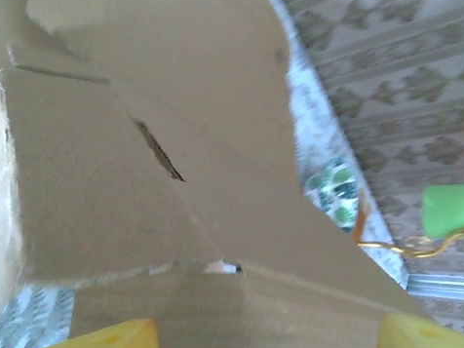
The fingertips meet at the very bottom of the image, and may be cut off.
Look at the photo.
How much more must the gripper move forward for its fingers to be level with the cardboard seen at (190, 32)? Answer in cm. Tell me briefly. The cardboard seen at (190, 32) is 39.4 centimetres ahead.
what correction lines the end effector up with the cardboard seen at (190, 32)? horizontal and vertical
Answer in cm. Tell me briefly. The offset is 8.3 centimetres left and 5.2 centimetres up.
